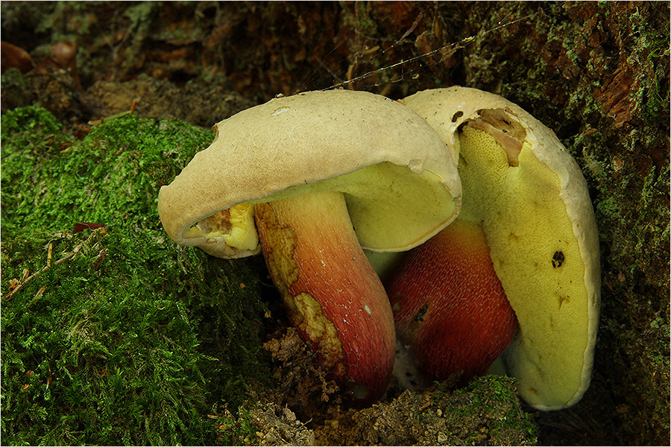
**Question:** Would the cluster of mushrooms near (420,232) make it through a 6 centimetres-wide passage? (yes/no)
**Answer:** No

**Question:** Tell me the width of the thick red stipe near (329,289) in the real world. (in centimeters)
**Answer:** Roughly 2.9 centimetres

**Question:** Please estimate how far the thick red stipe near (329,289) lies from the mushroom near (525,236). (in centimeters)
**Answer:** Roughly 6.6 centimetres

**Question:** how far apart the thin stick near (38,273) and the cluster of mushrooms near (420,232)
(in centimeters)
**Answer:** Roughly 11.9 centimetres

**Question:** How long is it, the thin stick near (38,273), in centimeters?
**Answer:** Roughly 2.6 centimetres

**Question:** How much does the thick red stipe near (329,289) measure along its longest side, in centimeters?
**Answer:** Roughly 6.9 centimetres

